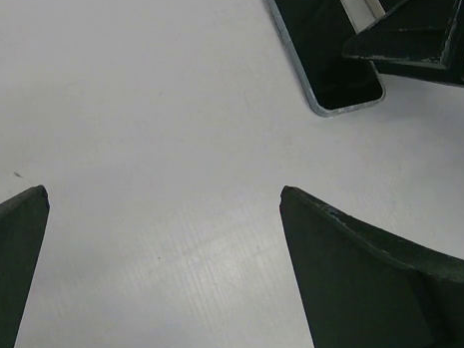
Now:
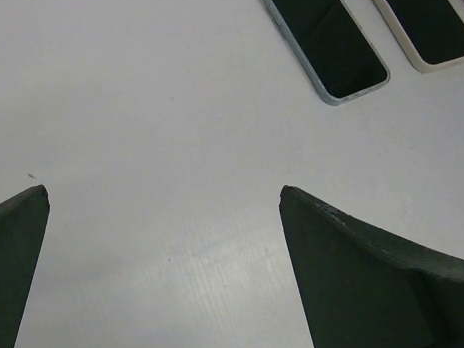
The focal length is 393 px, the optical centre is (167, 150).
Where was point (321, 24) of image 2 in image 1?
[311, 18]
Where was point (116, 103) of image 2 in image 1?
[104, 99]
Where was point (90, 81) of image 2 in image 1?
[77, 77]
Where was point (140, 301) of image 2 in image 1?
[130, 300]
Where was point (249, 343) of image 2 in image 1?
[241, 340]
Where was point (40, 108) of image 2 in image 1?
[26, 104]
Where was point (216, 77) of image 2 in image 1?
[205, 72]
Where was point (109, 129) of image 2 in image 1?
[97, 125]
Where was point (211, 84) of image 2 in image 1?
[200, 79]
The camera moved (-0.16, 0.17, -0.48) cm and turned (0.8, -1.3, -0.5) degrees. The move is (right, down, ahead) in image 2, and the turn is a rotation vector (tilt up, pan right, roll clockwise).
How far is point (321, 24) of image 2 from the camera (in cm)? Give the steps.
Same point in image 1: (311, 18)
Lens distortion: small
Without the rotation = (311, 18) rotated by (-0.8, 1.3, 0.5) degrees = (322, 24)
Parallax in x = 322 - 321 = 1 px, too small to triangulate
Depth ≈ 38.0 cm
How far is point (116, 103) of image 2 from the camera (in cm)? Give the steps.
Same point in image 1: (104, 99)
Lens distortion: small
Without the rotation = (104, 99) rotated by (-0.8, 1.3, 0.5) degrees = (114, 104)
Parallax in x = 114 - 116 = -2 px, too small to triangulate
Depth ≈ 33.8 cm
